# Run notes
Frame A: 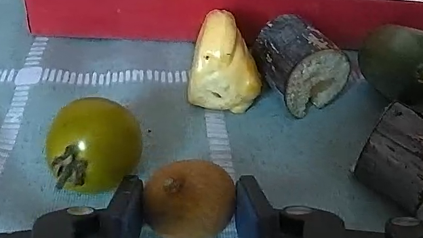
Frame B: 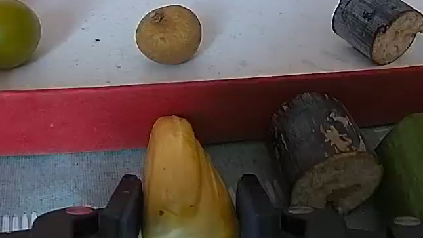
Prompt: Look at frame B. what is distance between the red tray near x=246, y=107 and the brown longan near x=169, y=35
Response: 5.8 cm

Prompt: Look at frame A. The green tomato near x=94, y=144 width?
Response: 3.3 cm

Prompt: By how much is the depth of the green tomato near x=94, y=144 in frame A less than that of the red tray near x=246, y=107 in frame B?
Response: 2.5 cm

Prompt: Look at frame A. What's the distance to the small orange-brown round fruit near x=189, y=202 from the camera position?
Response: 13.6 cm

